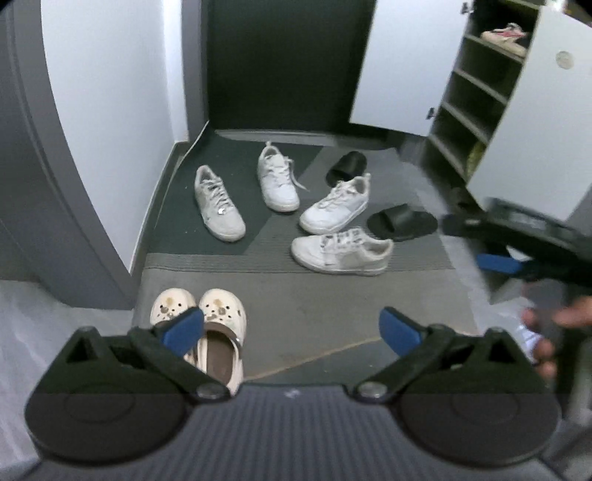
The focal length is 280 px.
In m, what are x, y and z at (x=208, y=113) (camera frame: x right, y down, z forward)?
(-0.369, -0.570, 1.049)

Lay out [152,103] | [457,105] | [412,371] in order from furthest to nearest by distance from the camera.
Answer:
[457,105]
[152,103]
[412,371]

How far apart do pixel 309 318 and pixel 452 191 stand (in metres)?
0.909

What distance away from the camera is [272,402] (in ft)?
0.188

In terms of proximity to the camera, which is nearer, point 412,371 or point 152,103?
point 412,371

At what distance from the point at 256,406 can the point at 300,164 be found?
1084 millimetres

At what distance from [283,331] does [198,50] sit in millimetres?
937

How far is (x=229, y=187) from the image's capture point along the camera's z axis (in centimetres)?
93.5

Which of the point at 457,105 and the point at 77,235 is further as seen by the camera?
the point at 457,105

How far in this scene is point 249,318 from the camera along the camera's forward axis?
643mm

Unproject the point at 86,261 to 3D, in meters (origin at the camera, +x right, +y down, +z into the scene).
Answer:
(-0.421, 0.032, 0.440)

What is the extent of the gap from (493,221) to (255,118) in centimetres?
121.5

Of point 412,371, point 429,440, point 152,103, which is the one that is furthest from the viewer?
point 152,103

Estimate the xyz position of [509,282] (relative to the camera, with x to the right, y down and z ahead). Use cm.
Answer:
(69.8, 12.0, 67.4)

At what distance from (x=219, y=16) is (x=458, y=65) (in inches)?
38.84

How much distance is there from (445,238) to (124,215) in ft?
3.427

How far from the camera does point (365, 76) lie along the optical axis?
2.850 ft

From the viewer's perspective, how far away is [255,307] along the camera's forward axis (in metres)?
0.664

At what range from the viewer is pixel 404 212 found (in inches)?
33.56

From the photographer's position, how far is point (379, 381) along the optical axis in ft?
0.216

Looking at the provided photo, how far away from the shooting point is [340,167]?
1.013m

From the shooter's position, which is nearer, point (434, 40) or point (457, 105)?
point (434, 40)

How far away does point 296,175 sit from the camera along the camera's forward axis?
1.025 m
